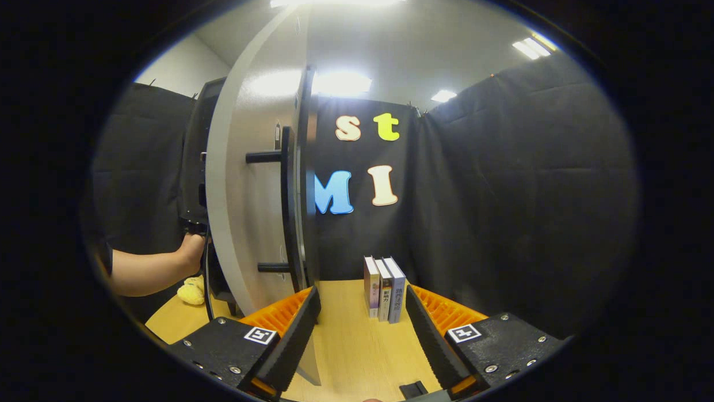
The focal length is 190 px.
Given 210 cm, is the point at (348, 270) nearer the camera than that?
yes
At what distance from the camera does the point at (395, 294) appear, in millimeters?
about 454 mm
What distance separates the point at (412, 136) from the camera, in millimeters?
about 1266 mm
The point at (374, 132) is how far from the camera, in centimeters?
about 124.5 cm
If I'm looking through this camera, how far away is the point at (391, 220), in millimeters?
about 1096 mm
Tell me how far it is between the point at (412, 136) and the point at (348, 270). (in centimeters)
about 114.0 cm
